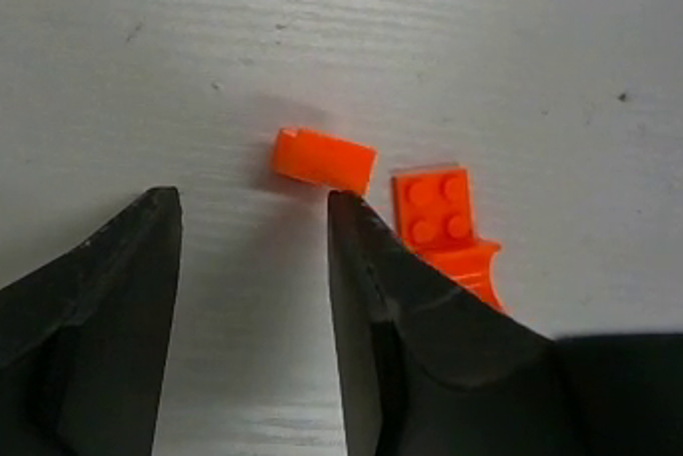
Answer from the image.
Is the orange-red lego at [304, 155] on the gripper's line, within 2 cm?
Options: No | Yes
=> Yes
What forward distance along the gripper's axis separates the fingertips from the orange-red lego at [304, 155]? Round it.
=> 1 cm
